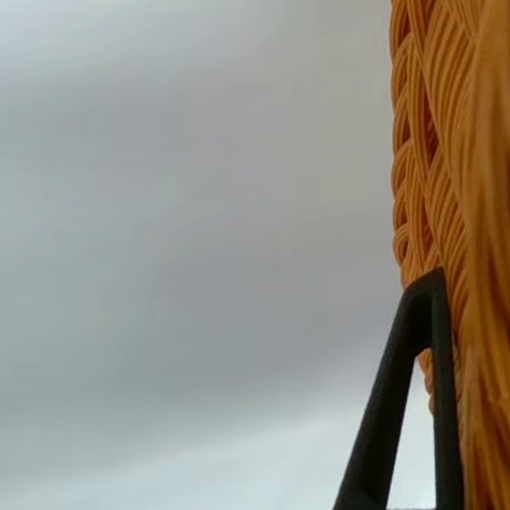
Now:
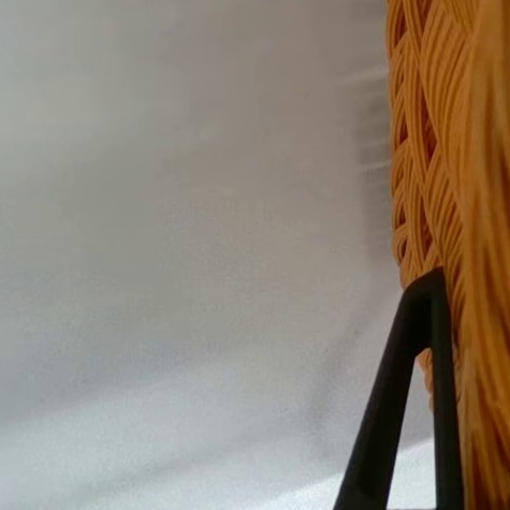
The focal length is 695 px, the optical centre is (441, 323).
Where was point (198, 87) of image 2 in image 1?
[283, 69]
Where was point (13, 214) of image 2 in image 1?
[186, 118]
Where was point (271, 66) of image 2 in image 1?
[318, 65]
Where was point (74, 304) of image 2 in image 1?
[202, 180]
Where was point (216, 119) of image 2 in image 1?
[289, 88]
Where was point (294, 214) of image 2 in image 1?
[321, 151]
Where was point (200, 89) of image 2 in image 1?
[284, 70]
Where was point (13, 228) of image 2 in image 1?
[184, 126]
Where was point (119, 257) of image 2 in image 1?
[230, 156]
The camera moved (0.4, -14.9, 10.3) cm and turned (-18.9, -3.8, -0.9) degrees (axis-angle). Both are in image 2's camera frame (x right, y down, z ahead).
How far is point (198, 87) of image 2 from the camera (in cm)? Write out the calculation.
In image 1: (283, 69)
Lens distortion: small
With the camera's turn undone = (283, 69) rotated by (18.9, 3.8, 0.9) degrees = (311, -236)
Shift in y = -236 - 87 = -323 px
Pixels from centre = -236 - 323 = -559 px
Depth = (focal length * move down - pixels from centre * move ahead) / shift = (695 * (-14.9) - (-559) * 10.3) / (-323) = (-10355.5 - (-5757.7)) / (-323) = -4597.8 / (-323) = 14.2 cm
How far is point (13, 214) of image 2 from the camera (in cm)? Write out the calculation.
In image 1: (186, 118)
Lens distortion: small
With the camera's turn undone = (186, 118) rotated by (18.9, 3.8, 0.9) degrees = (204, -165)
Shift in y = -165 - 214 = -379 px
Pixels from centre = -165 - 323 = -488 px
Depth = (focal length * move down - pixels from centre * move ahead) / shift = (695 * (-14.9) - (-488) * 10.3) / (-379) = (-10355.5 - (-5026.4)) / (-379) = -5329.1 / (-379) = 14.1 cm
